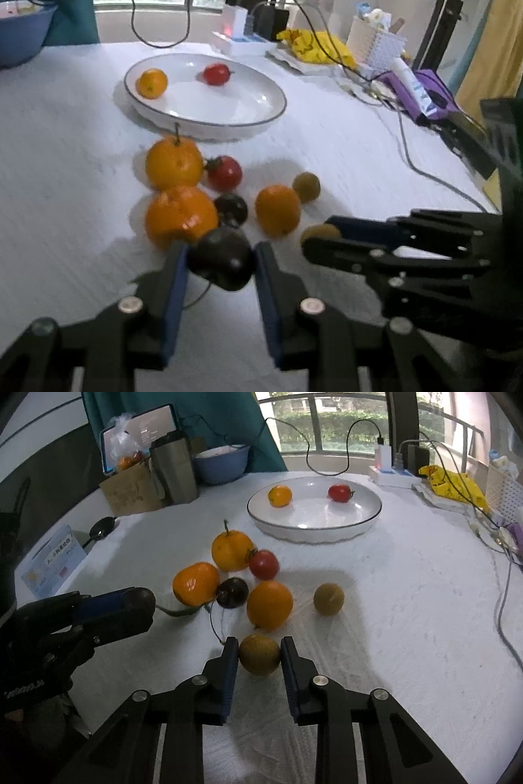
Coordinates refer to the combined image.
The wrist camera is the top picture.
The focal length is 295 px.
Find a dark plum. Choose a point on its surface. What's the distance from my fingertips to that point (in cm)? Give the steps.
Where the fingertips would meet: at (217, 254), depth ≈ 13.1 cm
Dark plum: at (221, 265), depth ≈ 10.9 cm
Forward = object depth − fingertip depth = 10.9 − 13.1 = -2.2 cm
Right of the fingertips ≈ 0.2 cm
Down from the fingertips ≈ -0.1 cm
Distance = √(forward² + right² + down²) = √((-2.2)² + 0.2² + (-0.1)²) = 2.2 cm
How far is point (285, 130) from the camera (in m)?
0.317
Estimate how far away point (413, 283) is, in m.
0.102
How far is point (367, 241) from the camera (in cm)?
17.1
